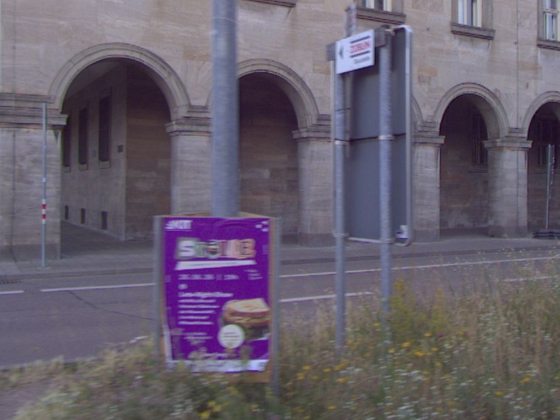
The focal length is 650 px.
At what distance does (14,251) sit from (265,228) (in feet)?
39.6

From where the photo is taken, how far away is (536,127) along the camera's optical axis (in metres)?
26.7

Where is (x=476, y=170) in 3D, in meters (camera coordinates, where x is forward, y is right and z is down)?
(24.89, 7.67, -1.45)

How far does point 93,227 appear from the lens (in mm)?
21129

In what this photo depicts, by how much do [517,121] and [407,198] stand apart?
59.7 ft

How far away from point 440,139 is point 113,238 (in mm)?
12676

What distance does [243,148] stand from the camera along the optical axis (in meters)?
20.4

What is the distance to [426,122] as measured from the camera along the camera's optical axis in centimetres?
1916

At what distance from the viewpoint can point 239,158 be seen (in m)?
20.4

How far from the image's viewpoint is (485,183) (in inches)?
839

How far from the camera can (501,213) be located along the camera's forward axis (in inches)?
823

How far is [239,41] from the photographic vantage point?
16.5m

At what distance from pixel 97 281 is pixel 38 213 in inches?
124

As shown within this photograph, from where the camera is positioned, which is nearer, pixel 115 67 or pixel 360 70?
pixel 360 70

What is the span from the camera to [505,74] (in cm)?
2077

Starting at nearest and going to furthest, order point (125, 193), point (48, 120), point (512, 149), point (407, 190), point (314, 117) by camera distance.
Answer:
point (407, 190)
point (48, 120)
point (314, 117)
point (125, 193)
point (512, 149)

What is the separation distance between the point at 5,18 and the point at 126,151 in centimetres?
544

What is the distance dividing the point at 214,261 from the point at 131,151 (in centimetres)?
1578

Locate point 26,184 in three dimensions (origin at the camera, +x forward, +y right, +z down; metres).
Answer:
(14.47, -5.42, -0.55)

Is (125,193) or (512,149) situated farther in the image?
(512,149)

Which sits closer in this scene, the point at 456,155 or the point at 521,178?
the point at 521,178

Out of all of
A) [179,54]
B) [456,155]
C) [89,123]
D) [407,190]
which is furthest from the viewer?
[456,155]

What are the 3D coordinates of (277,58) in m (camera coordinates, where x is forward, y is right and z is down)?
(16.93, -0.06, -3.80)
